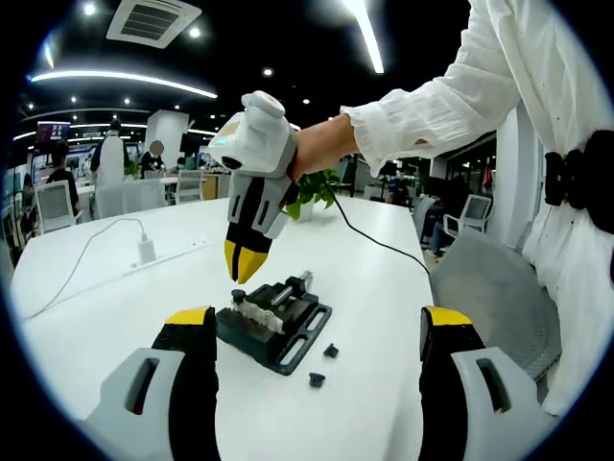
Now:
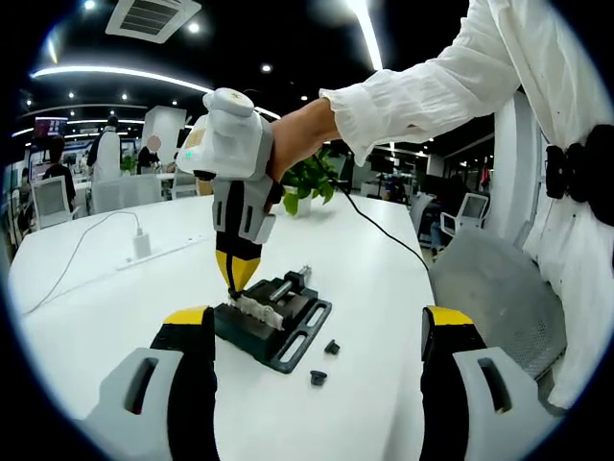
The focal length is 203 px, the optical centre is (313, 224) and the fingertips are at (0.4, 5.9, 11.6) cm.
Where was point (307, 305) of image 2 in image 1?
[307, 310]
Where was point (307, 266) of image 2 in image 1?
[308, 271]
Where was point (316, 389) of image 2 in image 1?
[315, 391]
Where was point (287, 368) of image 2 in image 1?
[287, 370]
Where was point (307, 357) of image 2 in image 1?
[307, 360]
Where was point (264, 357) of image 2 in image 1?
[265, 360]
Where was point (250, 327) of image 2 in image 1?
[252, 330]
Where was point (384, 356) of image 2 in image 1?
[383, 360]
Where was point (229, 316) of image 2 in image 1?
[232, 320]
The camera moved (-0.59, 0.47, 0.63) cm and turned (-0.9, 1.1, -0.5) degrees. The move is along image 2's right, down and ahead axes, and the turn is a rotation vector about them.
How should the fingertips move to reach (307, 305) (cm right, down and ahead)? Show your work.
Match in image 1: (307, 310)
Lens distortion: small
Corrected for the turn = (307, 310) rotated by (0.9, -1.1, 0.5) degrees = (302, 306)
Shift in x = 302 - 307 = -5 px, too small to triangulate
Estimated depth ≈ 28.1 cm
Right of the camera ≈ -0.9 cm
Down from the camera ≈ 12.0 cm
From the fingertips = (right, down, depth) - fingertips = (-0.9, 12.0, 28.1) - (0.4, 5.9, 11.6) = (-1.3, 6.1, 16.5) cm
Between the fingers? no
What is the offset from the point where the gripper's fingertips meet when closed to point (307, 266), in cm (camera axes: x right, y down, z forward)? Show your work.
Match in image 1: (308, 271)
Lens distortion: small
Corrected for the turn = (308, 271) rotated by (0.9, -1.1, 0.5) degrees = (304, 268)
Shift in x = 304 - 307 = -3 px, too small to triangulate
Estimated depth ≈ 36.3 cm
Right of the camera ≈ -1.1 cm
Down from the camera ≈ 7.7 cm
From the fingertips = (right, down, depth) - fingertips = (-1.1, 7.7, 36.3) - (0.4, 5.9, 11.6) = (-1.5, 1.8, 24.7) cm
Between the fingers? no
